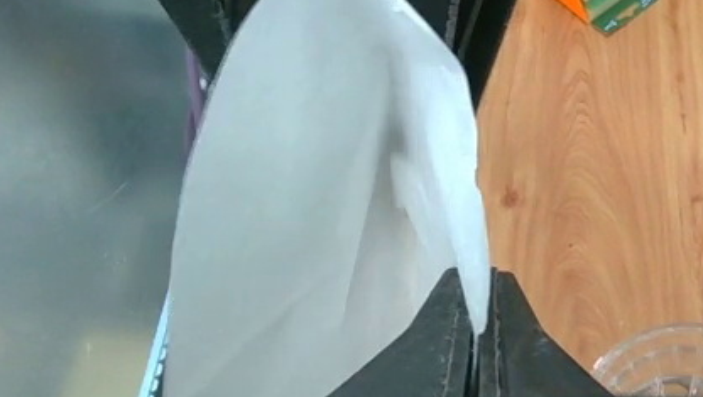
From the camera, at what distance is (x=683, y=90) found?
56.0 centimetres

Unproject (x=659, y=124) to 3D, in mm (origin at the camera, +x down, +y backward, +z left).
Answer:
(-60, -550, -247)

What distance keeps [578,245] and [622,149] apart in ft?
0.300

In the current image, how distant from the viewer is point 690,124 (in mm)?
545

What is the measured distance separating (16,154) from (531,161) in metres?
0.424

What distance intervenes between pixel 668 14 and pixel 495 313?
22.68 inches

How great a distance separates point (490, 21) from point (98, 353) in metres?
0.448

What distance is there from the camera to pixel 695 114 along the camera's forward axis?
1.798ft

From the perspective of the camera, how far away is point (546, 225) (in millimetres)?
530

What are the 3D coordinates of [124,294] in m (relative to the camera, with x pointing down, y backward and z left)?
(0.071, -0.570, 0.163)

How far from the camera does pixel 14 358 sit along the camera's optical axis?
0.563 metres

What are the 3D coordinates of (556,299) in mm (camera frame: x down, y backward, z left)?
(73, -503, -147)

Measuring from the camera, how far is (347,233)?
5.78 inches

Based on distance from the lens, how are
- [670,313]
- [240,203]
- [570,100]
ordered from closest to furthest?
[240,203]
[670,313]
[570,100]

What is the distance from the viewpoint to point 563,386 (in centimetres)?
8.4

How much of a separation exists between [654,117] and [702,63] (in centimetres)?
6.9

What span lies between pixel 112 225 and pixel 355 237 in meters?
0.489

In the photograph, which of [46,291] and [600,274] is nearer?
[600,274]

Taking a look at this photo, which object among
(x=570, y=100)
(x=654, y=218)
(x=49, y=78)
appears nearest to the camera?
(x=654, y=218)

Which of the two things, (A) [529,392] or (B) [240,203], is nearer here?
(A) [529,392]

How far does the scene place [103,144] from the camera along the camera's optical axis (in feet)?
2.099

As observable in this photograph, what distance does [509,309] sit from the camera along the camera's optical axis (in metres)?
0.115

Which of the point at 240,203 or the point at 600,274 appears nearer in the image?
the point at 240,203
